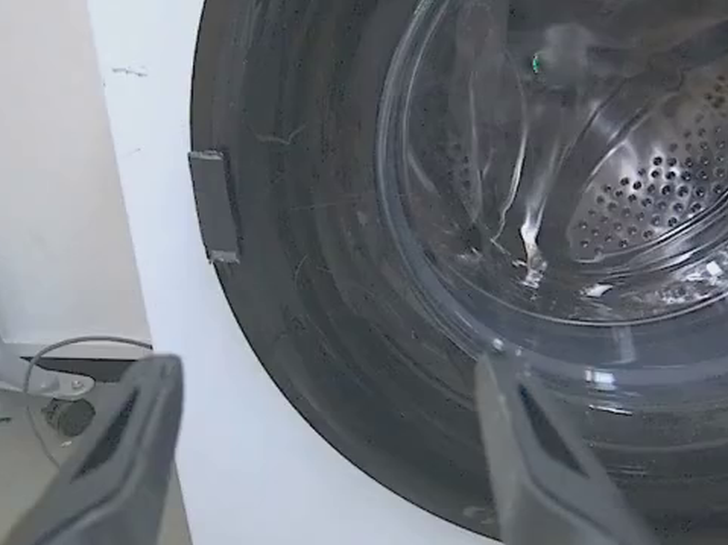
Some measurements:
Question: Give the range difference of the spot at pixel (485, 316) relative to the spot at pixel (447, 23). Give it in cm.
Answer: 7.1cm

Question: Please tell me the depth of the spot at pixel (161, 44) as seen from the camera. Give it in cm.
Answer: 40.9cm

Question: Does the camera see the spot at pixel (646, 495) from a shorter distance than the spot at pixel (98, 185)?
Answer: yes

Question: Could you estimate how far the spot at pixel (643, 78) is from the camera? Give it in cm.
Answer: 43.0cm

